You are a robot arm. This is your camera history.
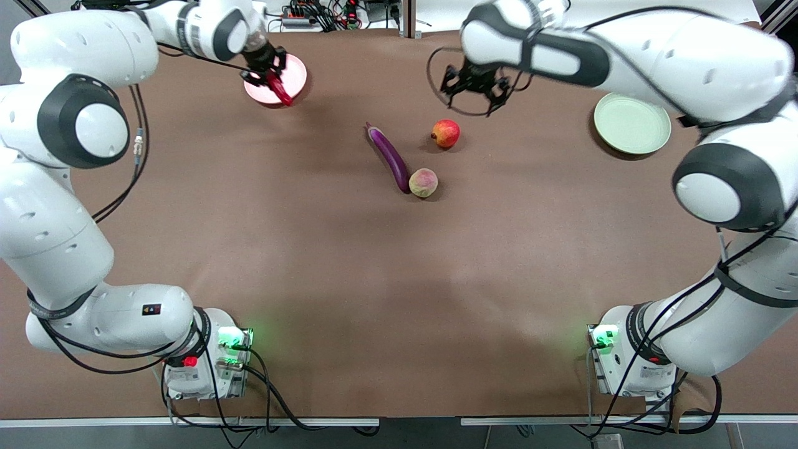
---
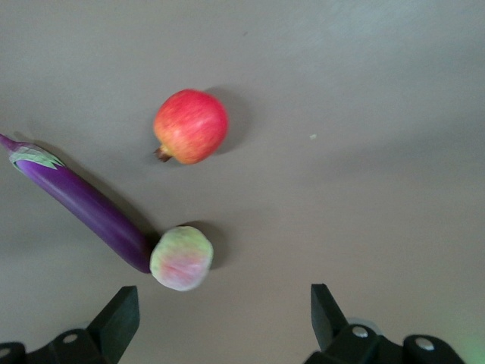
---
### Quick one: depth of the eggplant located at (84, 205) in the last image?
34.5 cm.

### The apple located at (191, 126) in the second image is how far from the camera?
28.1 cm.

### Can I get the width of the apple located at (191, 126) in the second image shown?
7.5 cm.

